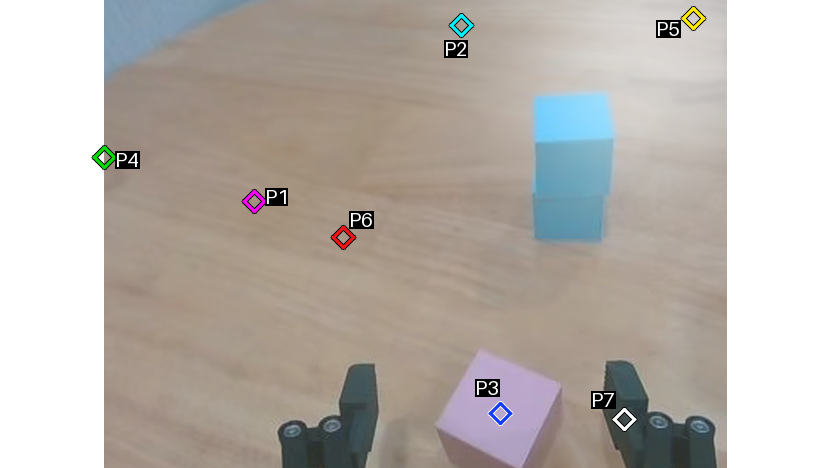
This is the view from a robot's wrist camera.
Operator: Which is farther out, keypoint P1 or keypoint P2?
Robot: keypoint P2
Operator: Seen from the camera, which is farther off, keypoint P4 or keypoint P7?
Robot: keypoint P4
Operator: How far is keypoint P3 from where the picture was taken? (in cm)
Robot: 18 cm
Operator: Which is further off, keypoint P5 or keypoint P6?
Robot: keypoint P5
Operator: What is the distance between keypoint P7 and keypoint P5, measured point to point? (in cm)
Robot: 30 cm
